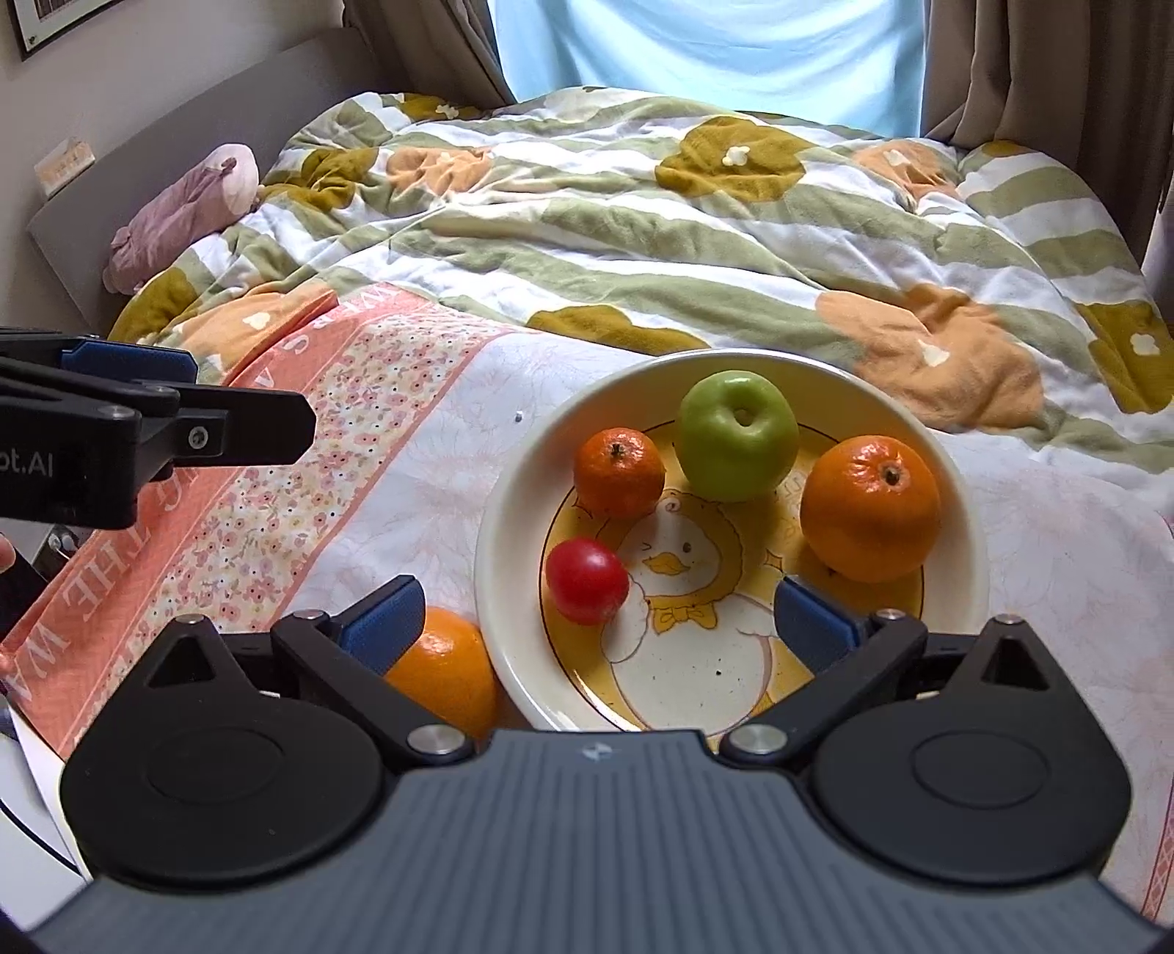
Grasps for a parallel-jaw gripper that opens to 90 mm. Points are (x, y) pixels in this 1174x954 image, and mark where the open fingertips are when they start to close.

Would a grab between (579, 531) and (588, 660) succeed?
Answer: Yes

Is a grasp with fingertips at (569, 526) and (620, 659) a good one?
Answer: Yes

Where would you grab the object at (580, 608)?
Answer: [[561, 532], [619, 655]]

